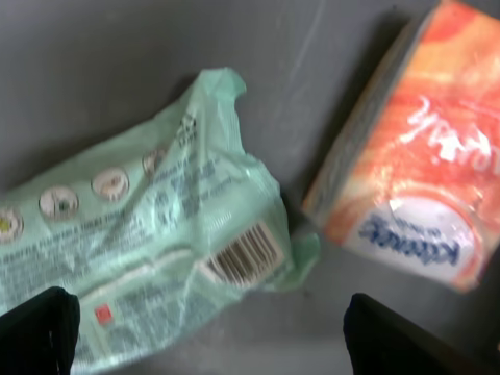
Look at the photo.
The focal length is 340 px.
(1) Does nudging the orange packet at (x=426, y=183) toward the right edge of the picture mean closing in on the light teal packet at (x=146, y=227) sideways? Answer in JSON.
Solution: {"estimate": "no"}
(2) If a strip of tape covers one side edge of the picture far enough to hide the light teal packet at (x=146, y=227) but not the orange packet at (x=426, y=183), which edge is it on: left or right? Answer in JSON.
Solution: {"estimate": "left"}
